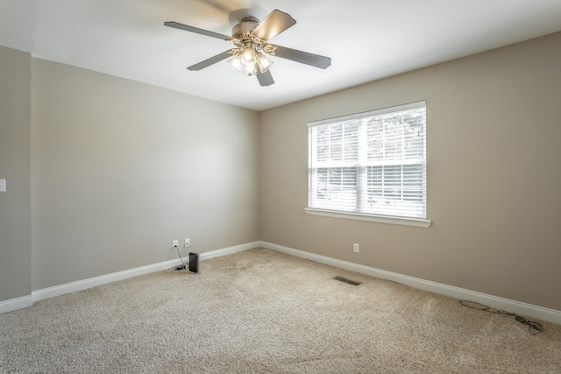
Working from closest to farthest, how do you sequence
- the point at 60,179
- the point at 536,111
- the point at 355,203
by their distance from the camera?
the point at 536,111 < the point at 60,179 < the point at 355,203

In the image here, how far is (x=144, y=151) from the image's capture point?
351cm

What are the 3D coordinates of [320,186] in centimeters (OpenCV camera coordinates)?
(60, -1, 407)

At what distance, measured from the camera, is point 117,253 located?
3.29 m

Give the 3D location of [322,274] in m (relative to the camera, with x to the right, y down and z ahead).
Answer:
(0.54, 1.14, 3.51)

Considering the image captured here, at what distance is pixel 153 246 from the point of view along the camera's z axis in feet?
11.9

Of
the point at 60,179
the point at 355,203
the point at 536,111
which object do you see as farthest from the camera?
the point at 355,203

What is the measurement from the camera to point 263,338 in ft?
6.89

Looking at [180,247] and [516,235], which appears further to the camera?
[180,247]

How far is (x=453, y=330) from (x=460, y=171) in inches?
59.8

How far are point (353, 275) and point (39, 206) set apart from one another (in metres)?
3.61

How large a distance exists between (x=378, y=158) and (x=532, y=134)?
1421 millimetres

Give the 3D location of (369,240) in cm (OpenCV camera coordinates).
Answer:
(115, 69, 347)

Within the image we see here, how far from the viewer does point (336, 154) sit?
3.86 m

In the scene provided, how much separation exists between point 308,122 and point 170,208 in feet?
7.84

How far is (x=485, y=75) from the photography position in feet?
8.61

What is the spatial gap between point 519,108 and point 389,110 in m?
1.19

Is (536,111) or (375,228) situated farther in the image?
(375,228)

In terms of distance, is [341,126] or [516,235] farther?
[341,126]

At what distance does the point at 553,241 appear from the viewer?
2.31m

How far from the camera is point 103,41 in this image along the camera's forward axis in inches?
95.8

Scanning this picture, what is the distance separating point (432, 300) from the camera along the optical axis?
2736 mm

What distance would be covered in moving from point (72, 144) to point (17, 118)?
0.49m
